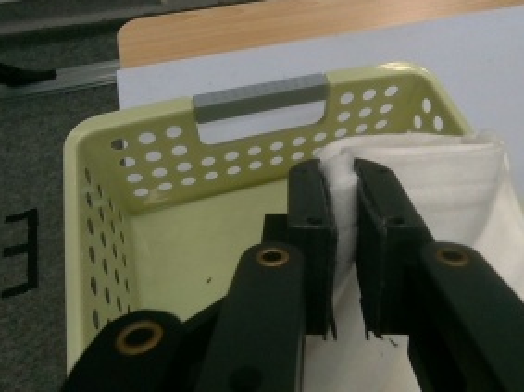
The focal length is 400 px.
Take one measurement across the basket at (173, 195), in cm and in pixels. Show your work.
Real span ≈ 21.4 cm
Opposite edges: (66, 249), (439, 87)
Apparent span = √((439 − 66)² + (249 − 87)²) = 407 px
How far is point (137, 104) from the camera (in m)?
0.322
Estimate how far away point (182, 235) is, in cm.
26.3
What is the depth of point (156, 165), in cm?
24.1
